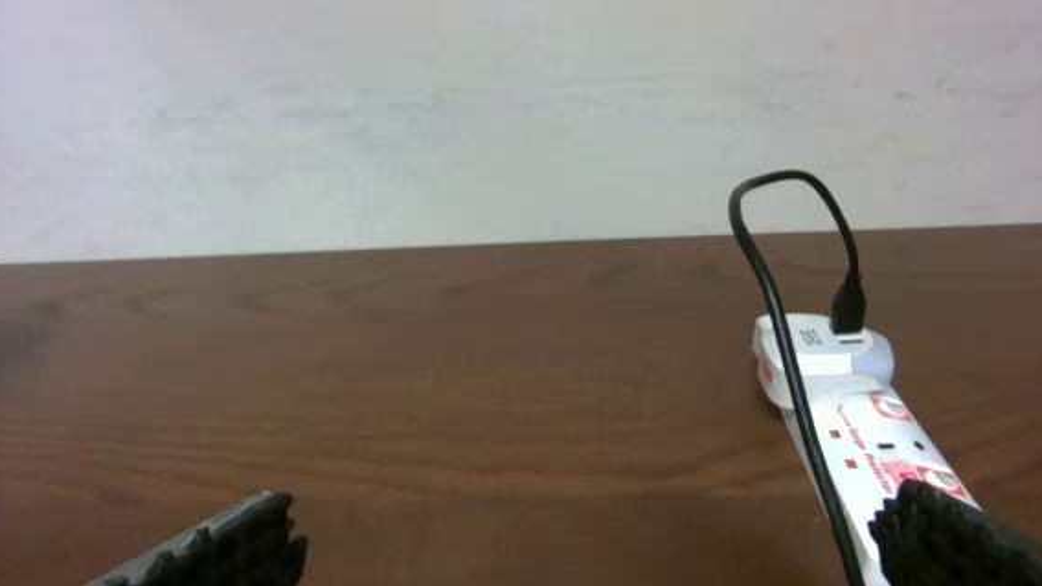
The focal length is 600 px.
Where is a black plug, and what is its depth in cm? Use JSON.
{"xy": [849, 296], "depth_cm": 32.9}
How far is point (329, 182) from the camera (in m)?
0.599
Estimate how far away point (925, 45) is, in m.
0.519
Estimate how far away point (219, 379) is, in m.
0.441
